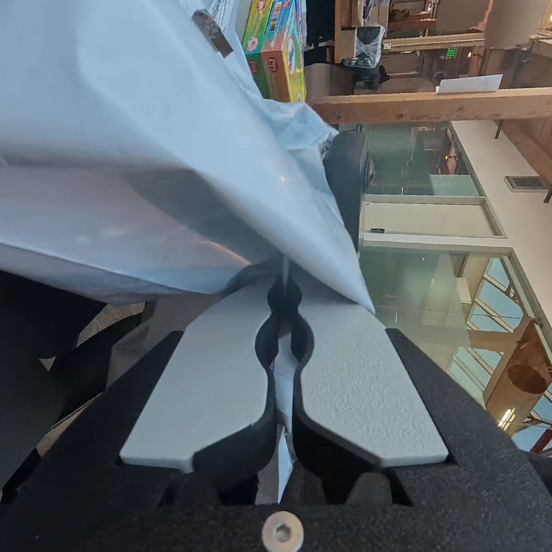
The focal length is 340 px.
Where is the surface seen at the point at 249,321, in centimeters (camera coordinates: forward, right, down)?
(9.8, -0.7, 1.4)

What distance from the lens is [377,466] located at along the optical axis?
6.0 centimetres

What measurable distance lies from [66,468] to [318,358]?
0.184ft

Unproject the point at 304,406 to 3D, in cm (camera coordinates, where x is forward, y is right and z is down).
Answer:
(7.1, 0.6, 2.9)

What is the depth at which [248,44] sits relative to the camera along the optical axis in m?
0.750

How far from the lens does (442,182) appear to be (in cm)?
484.7

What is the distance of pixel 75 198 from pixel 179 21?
6.2 centimetres

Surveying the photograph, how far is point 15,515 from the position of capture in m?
0.054

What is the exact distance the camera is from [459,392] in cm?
7.4

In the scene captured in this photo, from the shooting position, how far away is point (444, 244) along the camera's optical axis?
3489 mm

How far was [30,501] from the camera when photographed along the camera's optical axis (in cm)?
5.6

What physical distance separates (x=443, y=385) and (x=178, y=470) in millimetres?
59

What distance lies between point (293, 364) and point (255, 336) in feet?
0.131

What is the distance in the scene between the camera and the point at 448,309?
2852mm

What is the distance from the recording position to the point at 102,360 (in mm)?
756

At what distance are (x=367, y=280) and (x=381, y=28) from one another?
1.951 meters

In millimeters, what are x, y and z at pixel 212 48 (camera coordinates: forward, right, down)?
(124, -21, -76)
